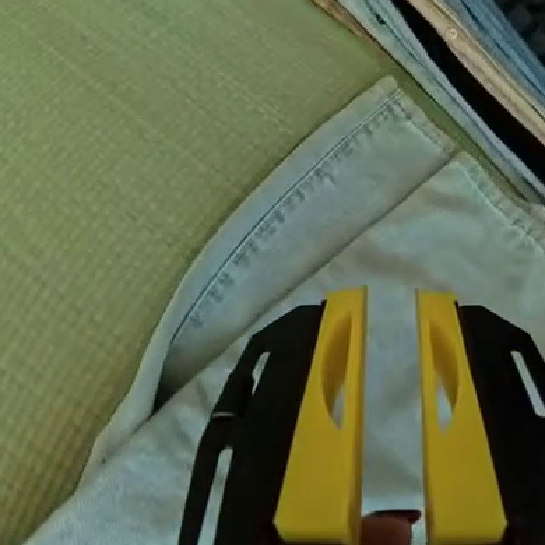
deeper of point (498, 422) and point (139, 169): point (139, 169)
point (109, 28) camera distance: 28.0cm
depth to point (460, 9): 27.2cm
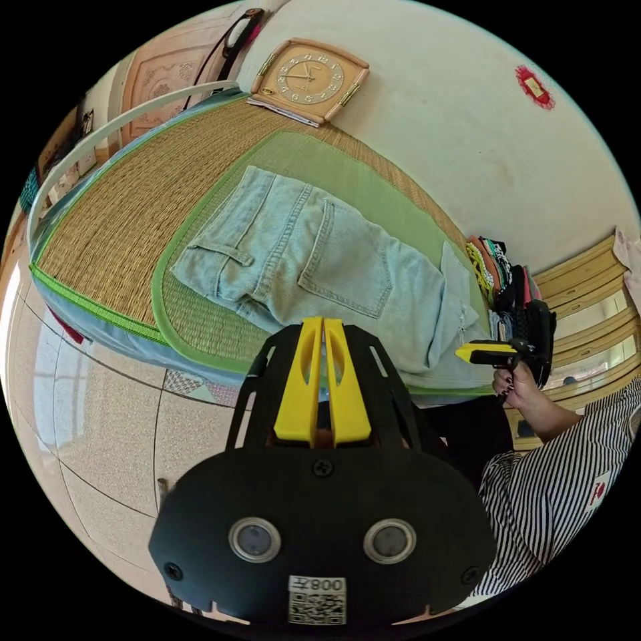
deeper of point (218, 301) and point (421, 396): point (421, 396)
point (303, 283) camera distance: 25.1cm
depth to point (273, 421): 6.5cm
